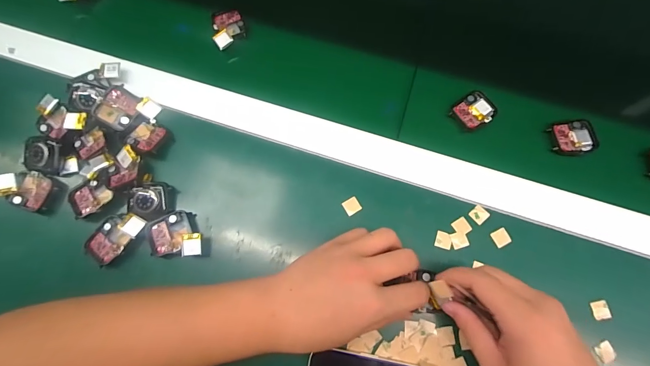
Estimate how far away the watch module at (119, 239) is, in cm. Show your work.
Endpoints: (135, 214), (95, 260)
Real size ~ 6.0 cm
Apparent size = sqrt((135 - 95)**2 + (260 - 214)**2) = 61 px
Focal length ~ 320 px
Distance from the camera = focal length * real size / apparent size = 320 * 6.0 / 61 = 31.5 cm
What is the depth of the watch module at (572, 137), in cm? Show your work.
Endpoints: (546, 131), (594, 132)
Real size ~ 5.1 cm
Apparent size = sqrt((594 - 546)**2 + (132 - 131)**2) = 48 px
Distance from the camera = focal length * real size / apparent size = 320 * 5.1 / 48 = 34.0 cm
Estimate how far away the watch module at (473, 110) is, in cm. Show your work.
Endpoints: (461, 124), (488, 99)
Real size ~ 4.0 cm
Apparent size = sqrt((488 - 461)**2 + (124 - 99)**2) = 37 px
Distance from the camera = focal length * real size / apparent size = 320 * 4.0 / 37 = 34.6 cm
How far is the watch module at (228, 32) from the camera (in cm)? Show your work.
Endpoints: (222, 11), (222, 50)
Real size ~ 4.6 cm
Apparent size = 50 - 11 = 39 px
Distance from the camera = focal length * real size / apparent size = 320 * 4.6 / 39 = 37.7 cm
